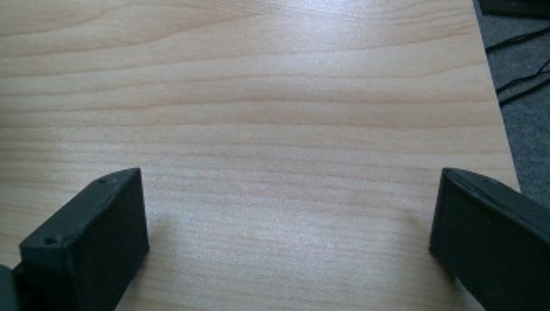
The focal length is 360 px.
Looking at this photo, what's the depth of point (507,283) (inches)?
2.7
Estimate how far from the lens point (312,238) is. (Unit: inches)
4.0
Estimate the camera's range to point (427,256). (Unit: inches)
4.0
Check which of point (249,285) and point (540,14) is farther from the camera.
point (540,14)
How far do you reckon point (152,107) is from point (507,283) (inches)?
4.3
So how far is point (297,87) from point (427,256) (inches)?
2.7
